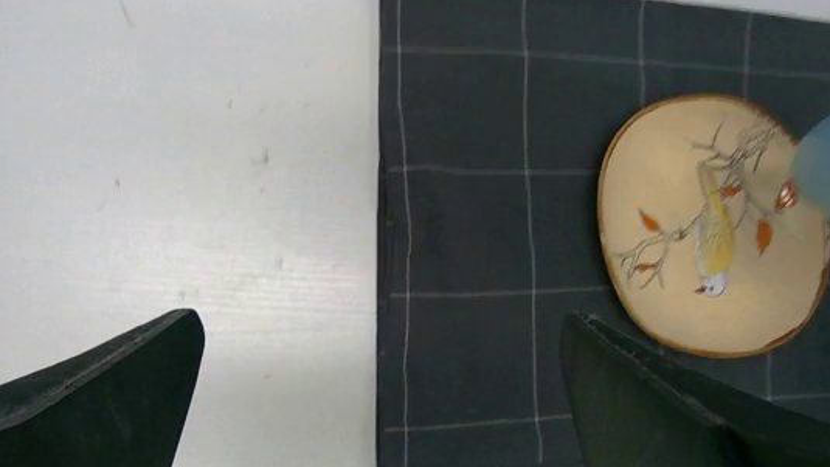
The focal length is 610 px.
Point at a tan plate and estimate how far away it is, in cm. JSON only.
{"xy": [714, 249], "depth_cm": 46.0}
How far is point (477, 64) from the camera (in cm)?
44.2
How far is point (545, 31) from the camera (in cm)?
45.6
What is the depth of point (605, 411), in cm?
11.7
